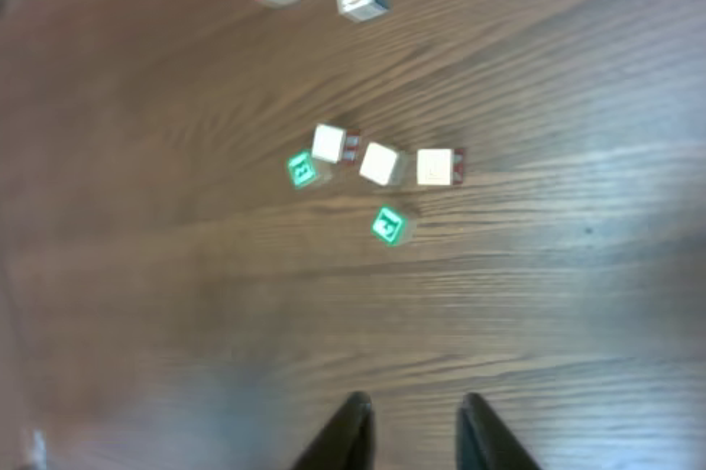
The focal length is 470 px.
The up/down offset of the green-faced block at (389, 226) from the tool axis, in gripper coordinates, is 8.9 centimeters down.
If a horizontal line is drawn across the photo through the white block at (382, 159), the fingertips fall below it.
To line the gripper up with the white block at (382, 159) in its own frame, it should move 2.9 centimeters left and 3.3 centimeters down.
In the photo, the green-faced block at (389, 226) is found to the left of the gripper.
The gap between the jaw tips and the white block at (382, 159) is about 34.2 centimeters.
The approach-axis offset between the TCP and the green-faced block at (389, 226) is 32.1 centimeters.
